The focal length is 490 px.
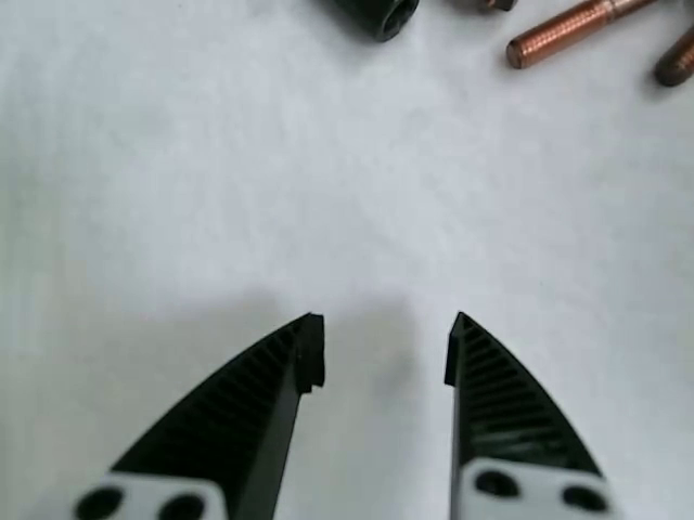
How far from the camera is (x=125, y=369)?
141 millimetres

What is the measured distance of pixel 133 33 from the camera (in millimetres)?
157

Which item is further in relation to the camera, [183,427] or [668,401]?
[668,401]

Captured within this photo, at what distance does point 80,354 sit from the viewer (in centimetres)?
14.3

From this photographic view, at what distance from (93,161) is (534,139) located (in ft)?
0.435

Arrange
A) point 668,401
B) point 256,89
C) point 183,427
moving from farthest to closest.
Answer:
1. point 256,89
2. point 668,401
3. point 183,427

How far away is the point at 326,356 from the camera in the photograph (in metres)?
0.138

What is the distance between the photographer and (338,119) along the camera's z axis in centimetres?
14.8

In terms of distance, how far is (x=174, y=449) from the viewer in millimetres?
85

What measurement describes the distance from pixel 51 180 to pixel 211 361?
0.075m

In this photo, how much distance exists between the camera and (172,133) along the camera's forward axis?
15.1 centimetres

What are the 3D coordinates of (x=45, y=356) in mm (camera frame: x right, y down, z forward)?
(-88, 28, 143)

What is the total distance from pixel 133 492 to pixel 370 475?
0.075 metres

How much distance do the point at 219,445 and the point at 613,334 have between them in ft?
0.352

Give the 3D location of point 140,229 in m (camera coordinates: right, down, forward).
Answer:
(-0.062, -0.009, 0.147)

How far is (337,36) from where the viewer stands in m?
0.153
